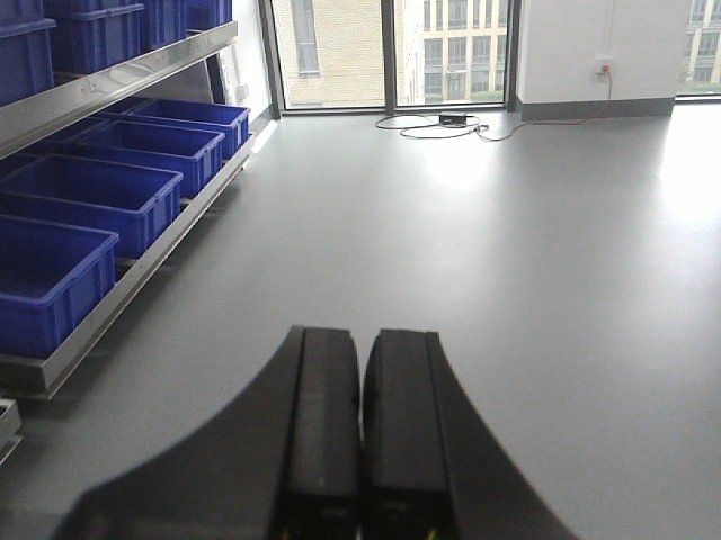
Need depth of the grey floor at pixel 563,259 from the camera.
around 1.96 m
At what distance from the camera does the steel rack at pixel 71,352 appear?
around 1.35 m
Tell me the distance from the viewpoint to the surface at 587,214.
around 2.25 m
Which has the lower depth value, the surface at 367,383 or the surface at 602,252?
the surface at 367,383
